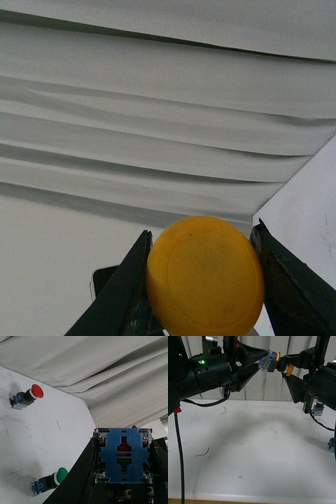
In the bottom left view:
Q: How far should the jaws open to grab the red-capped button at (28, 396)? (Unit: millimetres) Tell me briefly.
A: The span of the red-capped button at (28, 396) from edge to edge is 34 mm.
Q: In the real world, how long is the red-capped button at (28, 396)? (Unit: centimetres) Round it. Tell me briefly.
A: The actual length of the red-capped button at (28, 396) is close to 9 cm.
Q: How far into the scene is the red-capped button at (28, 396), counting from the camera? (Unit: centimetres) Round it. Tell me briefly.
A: The distance between the lens and the red-capped button at (28, 396) is 42 cm.
